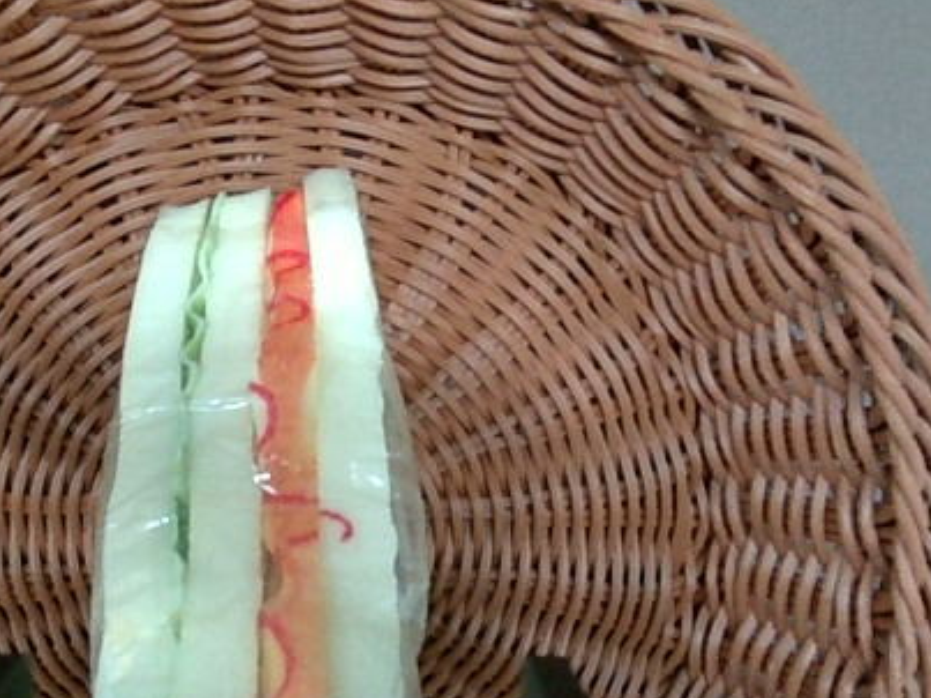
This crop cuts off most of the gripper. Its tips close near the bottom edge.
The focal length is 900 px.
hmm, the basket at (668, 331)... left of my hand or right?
right

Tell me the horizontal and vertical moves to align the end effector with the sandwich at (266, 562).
1mm left, 30mm up

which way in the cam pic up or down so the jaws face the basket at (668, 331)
up

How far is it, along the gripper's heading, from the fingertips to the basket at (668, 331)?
roughly 69mm

